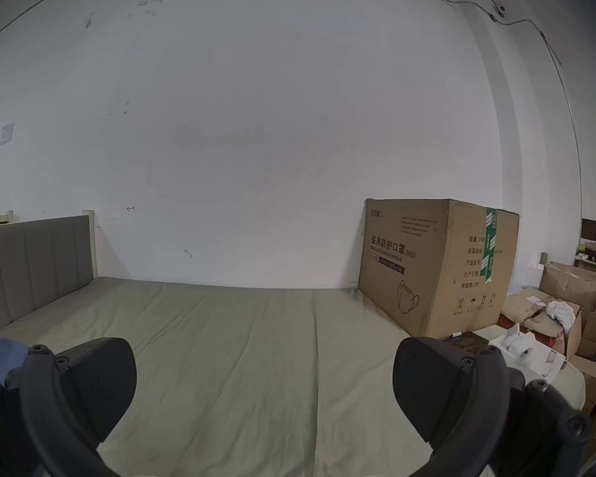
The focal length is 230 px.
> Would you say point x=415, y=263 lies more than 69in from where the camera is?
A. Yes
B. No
B. No
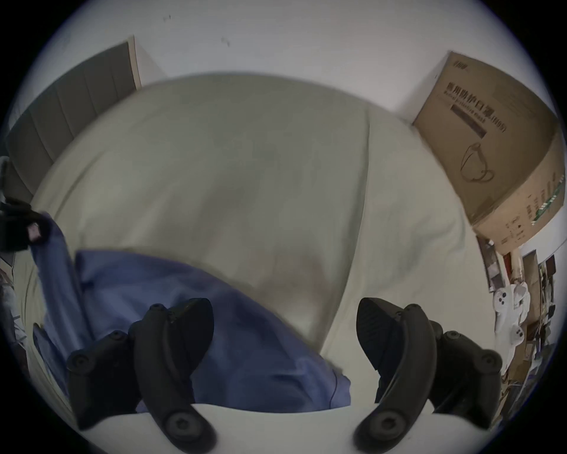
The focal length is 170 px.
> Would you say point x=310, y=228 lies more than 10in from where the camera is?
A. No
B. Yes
A. No
